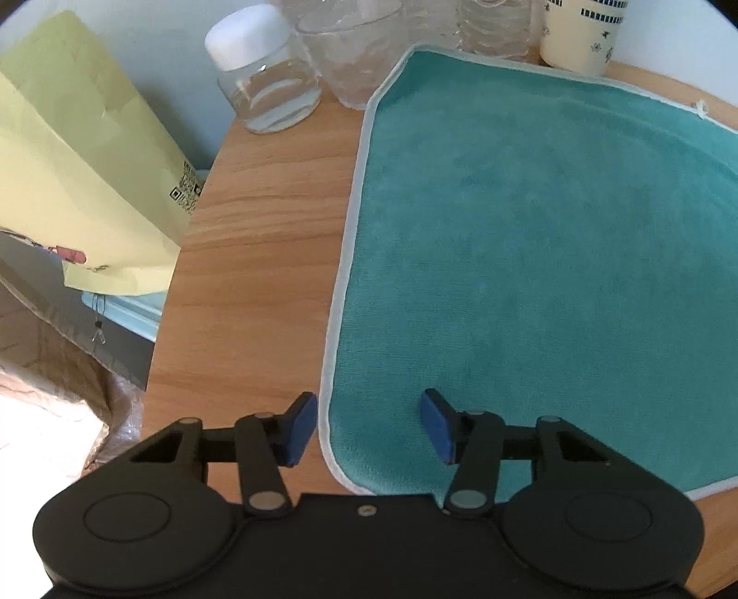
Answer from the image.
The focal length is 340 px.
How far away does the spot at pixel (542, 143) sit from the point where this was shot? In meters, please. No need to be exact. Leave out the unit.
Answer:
0.21
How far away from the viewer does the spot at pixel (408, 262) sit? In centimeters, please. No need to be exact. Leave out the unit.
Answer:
20
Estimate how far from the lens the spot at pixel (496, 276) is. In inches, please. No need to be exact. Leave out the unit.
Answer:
7
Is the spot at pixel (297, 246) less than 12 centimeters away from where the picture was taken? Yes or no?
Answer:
no
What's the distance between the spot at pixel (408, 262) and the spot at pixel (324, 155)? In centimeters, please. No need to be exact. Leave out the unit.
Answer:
13
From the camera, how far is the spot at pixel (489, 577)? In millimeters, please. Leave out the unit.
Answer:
37
